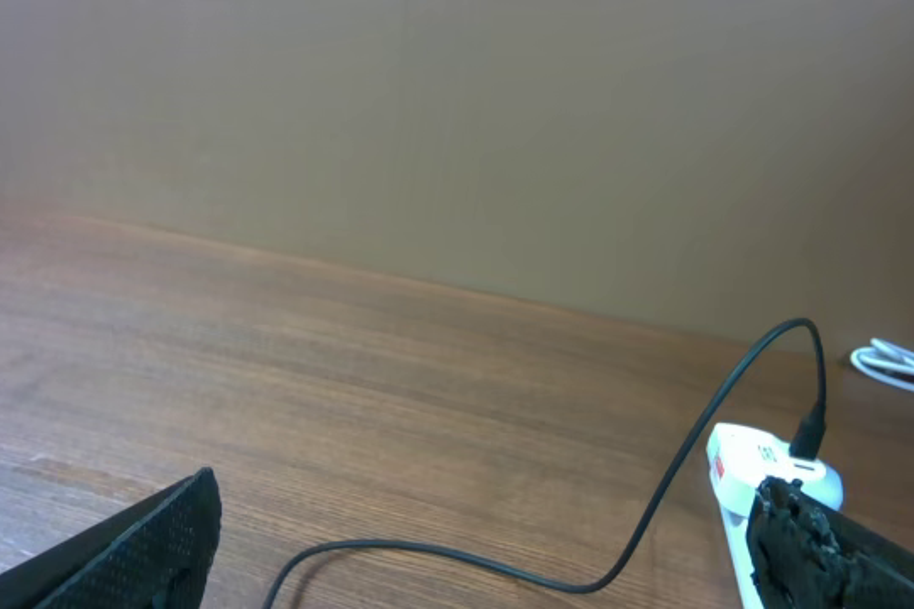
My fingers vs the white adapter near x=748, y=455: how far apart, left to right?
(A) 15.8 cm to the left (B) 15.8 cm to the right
B
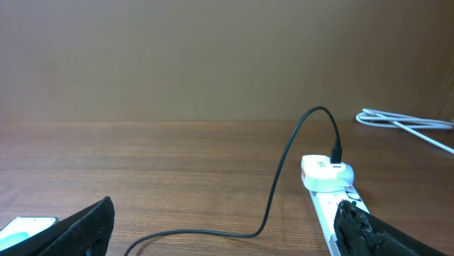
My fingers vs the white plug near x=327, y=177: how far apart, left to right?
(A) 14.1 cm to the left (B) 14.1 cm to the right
B
